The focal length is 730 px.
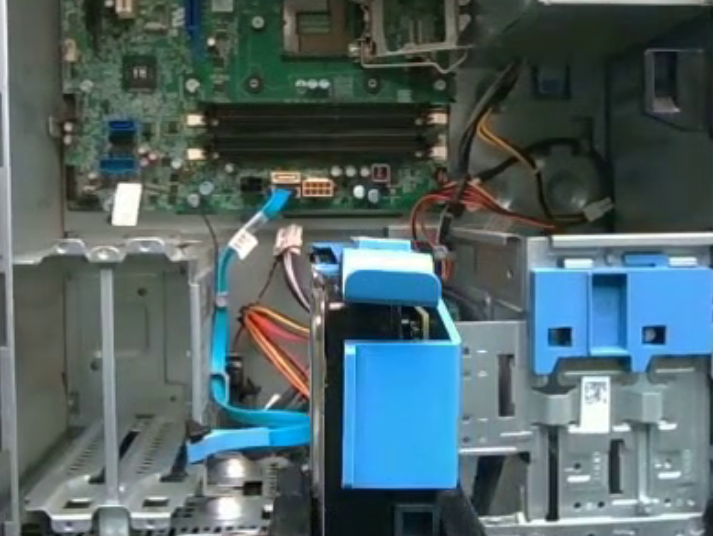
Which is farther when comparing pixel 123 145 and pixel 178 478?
pixel 123 145

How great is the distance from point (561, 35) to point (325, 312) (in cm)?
31.2

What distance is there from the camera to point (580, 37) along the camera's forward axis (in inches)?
15.44

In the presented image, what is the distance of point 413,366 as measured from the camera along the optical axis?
4.79 inches

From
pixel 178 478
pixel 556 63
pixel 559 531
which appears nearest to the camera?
pixel 559 531

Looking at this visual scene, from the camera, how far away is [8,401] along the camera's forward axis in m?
0.306

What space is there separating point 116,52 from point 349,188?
0.555ft

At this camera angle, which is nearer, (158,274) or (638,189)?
(638,189)

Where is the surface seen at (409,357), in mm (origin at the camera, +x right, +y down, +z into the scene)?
(9, 15, 122)

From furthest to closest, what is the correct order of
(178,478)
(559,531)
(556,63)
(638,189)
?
(556,63) → (638,189) → (178,478) → (559,531)

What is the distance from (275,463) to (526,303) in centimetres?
19.2

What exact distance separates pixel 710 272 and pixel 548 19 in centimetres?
14.0

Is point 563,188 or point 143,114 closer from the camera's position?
point 143,114

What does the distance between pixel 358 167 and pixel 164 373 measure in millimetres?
184

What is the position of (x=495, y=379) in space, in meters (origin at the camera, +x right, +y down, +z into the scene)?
(0.062, 0.049, 0.331)

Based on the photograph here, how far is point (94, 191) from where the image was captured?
44.6 cm

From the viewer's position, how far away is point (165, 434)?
1.429 ft

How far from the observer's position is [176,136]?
1.469ft

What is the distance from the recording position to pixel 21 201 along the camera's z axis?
38.0 centimetres

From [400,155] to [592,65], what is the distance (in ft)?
0.466

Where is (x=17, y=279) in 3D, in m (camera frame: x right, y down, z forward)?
(-0.180, 0.006, 0.376)

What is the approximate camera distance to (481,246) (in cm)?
40.2

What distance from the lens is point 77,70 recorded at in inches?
17.24
